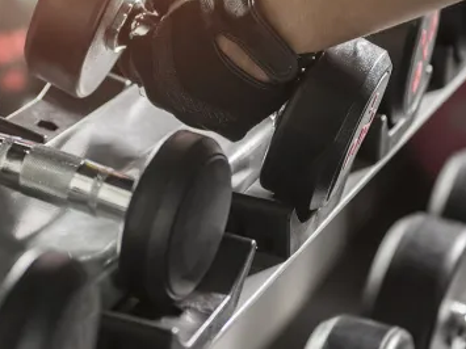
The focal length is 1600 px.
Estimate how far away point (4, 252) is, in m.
1.135
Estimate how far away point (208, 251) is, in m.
1.103
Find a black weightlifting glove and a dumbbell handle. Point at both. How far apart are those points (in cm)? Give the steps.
Black weightlifting glove: at (202, 62), depth ≈ 115.3 cm
Dumbbell handle: at (40, 171), depth ≈ 113.0 cm
Gap in the image plane ≈ 13.7 cm
Depth gap = 115.3 − 113.0 = 2.3 cm
Straight-line distance = √(gap in the image plane² + depth gap²) = √(13.7² + 2.3²) = 13.9 cm
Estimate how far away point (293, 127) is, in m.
1.142
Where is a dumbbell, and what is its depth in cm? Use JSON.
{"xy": [120, 22], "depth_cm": 121.0}
